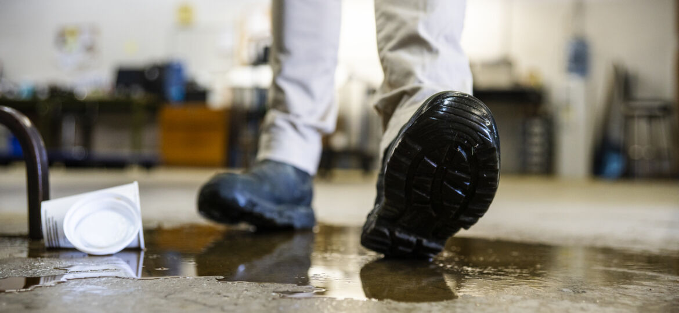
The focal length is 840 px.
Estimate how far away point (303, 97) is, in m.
1.519
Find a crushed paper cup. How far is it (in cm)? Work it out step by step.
Location: (95, 221)
Opposite edges: (42, 226), (140, 217)
Size in pixels = sqrt((140 - 42)^2 + (226 - 217)^2) = 98 px
Real size ≈ 13.0 cm
Depth = focal length * real size / size in pixels = 840 * 13.0 / 98 = 111.4 cm
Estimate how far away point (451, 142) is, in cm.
102.3
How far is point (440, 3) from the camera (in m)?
1.183
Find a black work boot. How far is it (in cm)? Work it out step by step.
Location: (435, 177)
Opposite edges: (389, 255), (479, 101)
Size in pixels = sqrt((479 - 389)^2 + (255 - 101)^2) = 178 px
Real size ≈ 22.3 cm
Depth = focal length * real size / size in pixels = 840 * 22.3 / 178 = 105.2 cm
